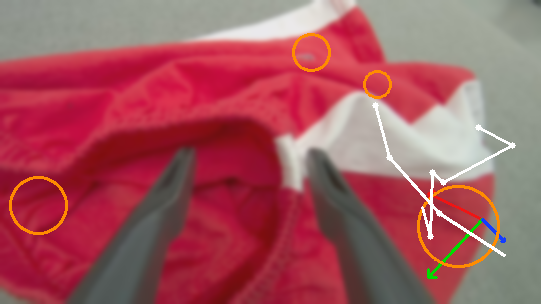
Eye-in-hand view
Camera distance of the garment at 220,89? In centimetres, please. 13.0 centimetres.
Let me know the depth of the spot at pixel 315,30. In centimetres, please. 22.0 centimetres.
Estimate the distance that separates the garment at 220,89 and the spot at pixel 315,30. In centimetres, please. 12.6 centimetres.
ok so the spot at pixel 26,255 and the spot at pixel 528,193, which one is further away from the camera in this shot The spot at pixel 528,193.
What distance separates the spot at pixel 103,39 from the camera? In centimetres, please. 18.1 centimetres.
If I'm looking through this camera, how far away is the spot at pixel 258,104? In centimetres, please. 10.7 centimetres.
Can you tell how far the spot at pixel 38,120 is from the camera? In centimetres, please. 11.0 centimetres.
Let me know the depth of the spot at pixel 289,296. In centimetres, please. 10.6 centimetres.
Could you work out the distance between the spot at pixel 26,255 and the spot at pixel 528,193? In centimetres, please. 31.4 centimetres.
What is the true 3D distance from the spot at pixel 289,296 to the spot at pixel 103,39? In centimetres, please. 19.8 centimetres.
